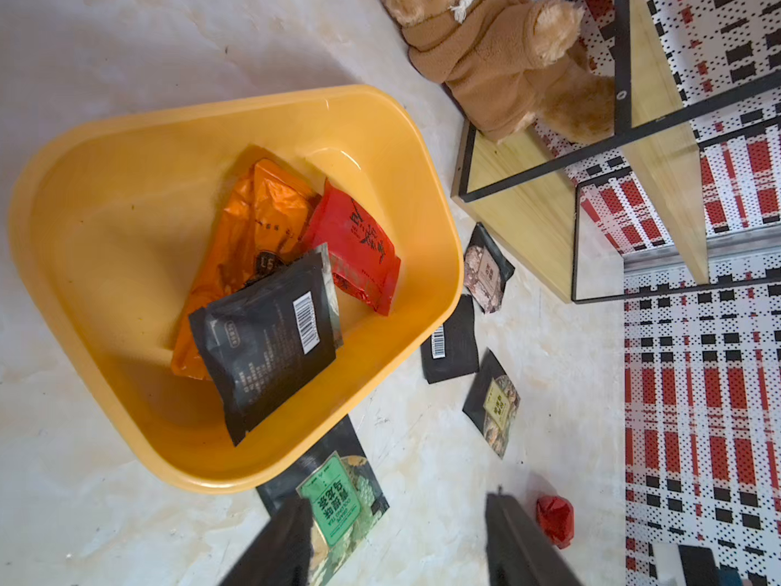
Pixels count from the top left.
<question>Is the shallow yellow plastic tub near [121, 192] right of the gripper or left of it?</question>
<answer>left</answer>
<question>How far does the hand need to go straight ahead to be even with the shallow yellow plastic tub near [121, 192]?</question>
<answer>13.9 cm</answer>
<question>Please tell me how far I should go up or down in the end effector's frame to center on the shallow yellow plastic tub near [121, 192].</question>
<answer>4.9 cm up</answer>
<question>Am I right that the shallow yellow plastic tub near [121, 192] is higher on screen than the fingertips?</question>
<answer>yes</answer>
